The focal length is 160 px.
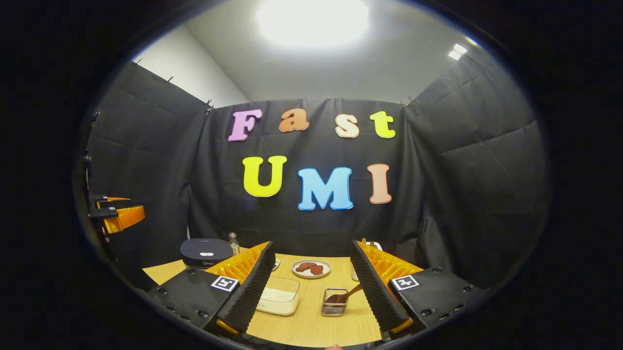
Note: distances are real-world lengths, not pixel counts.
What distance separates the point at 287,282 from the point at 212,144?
1286mm

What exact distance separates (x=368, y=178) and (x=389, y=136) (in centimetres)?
45.2

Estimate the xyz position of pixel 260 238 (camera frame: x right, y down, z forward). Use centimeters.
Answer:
(-36.1, 47.8, 95.7)

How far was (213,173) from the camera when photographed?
1050 millimetres

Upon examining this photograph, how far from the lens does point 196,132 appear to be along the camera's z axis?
1.10 metres

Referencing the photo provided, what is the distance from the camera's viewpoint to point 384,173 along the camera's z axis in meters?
1.02

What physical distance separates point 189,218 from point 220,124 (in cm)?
99.5

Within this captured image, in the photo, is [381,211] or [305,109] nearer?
[381,211]

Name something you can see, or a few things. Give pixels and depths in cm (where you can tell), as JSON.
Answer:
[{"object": "small bottle", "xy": [234, 241], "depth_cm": 72.2}, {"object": "wooden table", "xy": [311, 328]}, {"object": "small wire holder", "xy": [334, 307]}]

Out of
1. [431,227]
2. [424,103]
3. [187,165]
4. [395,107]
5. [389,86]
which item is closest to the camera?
[431,227]

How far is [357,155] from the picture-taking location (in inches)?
42.02

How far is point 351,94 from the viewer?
2531 mm

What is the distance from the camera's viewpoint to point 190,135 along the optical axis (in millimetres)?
1024

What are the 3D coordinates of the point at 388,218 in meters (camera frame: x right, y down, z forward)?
(0.522, 0.323, 0.956)

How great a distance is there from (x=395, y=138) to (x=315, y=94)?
7.564 feet

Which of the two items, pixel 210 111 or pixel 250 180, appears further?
pixel 210 111

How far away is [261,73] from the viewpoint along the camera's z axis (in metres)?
2.14

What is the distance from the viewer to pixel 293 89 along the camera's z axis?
260.9cm
